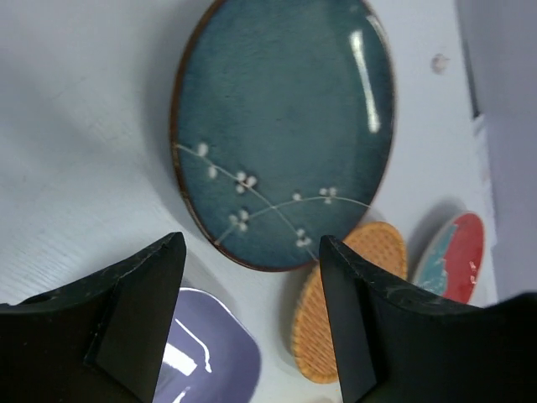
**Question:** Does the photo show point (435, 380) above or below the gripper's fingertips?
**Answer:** Below

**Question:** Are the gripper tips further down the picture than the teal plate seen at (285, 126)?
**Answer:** Yes

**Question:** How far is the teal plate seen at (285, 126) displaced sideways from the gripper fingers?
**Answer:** Right by 2 centimeters

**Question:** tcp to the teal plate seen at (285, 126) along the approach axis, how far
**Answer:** Approximately 12 centimeters

